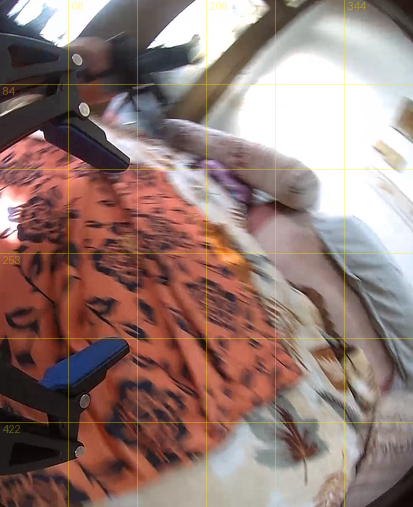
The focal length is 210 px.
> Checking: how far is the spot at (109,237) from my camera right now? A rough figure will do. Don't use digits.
twenty-two centimetres
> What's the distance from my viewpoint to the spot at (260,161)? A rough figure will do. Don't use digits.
fifty-four centimetres
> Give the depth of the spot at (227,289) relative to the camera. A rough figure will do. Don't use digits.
twenty-eight centimetres
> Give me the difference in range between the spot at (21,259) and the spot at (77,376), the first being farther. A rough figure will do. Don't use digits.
five centimetres
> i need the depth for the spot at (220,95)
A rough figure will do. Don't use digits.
one hundred six centimetres
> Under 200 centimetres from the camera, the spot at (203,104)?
yes
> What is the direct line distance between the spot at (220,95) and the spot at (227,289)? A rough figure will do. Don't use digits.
one hundred thirty-four centimetres
